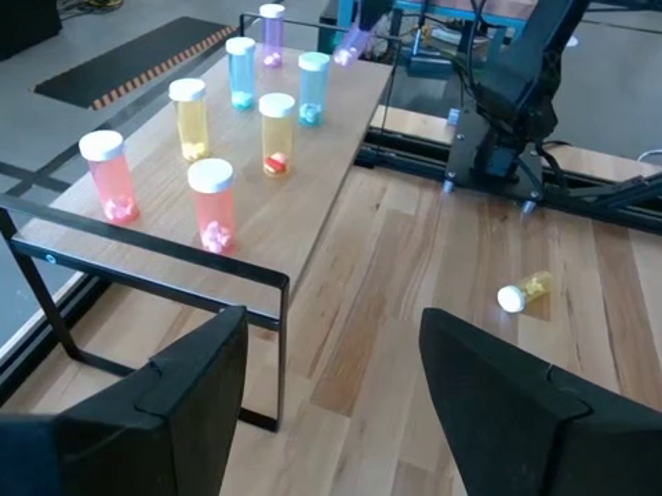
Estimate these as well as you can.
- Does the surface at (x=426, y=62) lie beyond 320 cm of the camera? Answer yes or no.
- no
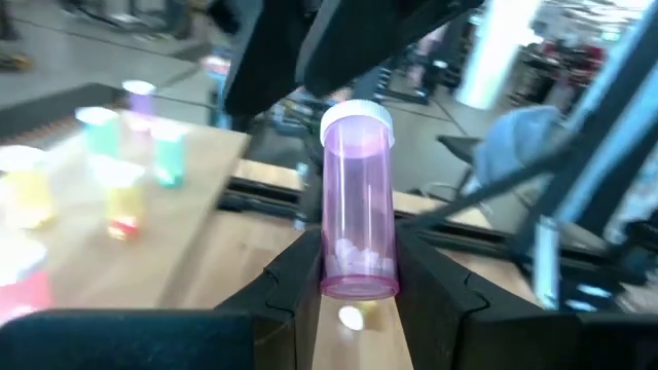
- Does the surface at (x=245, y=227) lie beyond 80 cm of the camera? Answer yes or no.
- no
